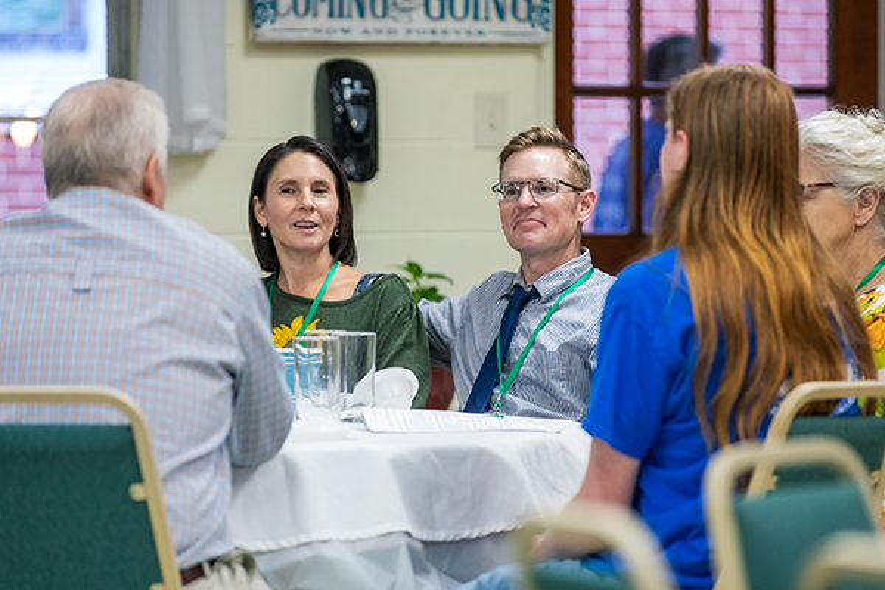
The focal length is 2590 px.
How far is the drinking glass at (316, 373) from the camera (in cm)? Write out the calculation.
Edge pixels: (316, 336), (316, 421)
Physical size: about 13.2 cm
Apparent size = 421 - 336 = 85 px
Distance = focal length * physical size / apparent size = 2590 * 13.2 / 85 = 402.2 cm
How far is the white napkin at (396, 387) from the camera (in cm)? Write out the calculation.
Edge pixels: (374, 387), (419, 387)
Physical size: about 7.2 cm
Apparent size = 419 - 374 = 45 px
Distance = focal length * physical size / apparent size = 2590 * 7.2 / 45 = 414.4 cm
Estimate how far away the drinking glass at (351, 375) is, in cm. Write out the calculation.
Edge pixels: (344, 330), (344, 420)
Physical size: about 14.0 cm
Apparent size = 420 - 330 = 90 px
Distance = focal length * physical size / apparent size = 2590 * 14.0 / 90 = 402.9 cm
